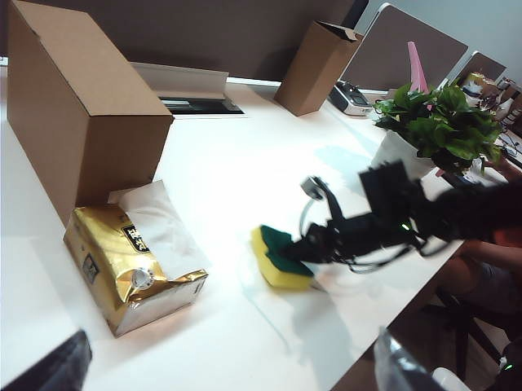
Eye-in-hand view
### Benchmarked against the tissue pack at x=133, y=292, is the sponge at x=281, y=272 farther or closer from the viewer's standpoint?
Farther.

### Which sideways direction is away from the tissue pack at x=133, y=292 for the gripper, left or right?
Right.

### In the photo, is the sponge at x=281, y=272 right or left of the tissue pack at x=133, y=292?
Right.

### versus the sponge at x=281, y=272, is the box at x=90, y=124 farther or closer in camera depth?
Closer.

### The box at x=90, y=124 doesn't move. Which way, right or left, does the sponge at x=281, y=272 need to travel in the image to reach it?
Left.

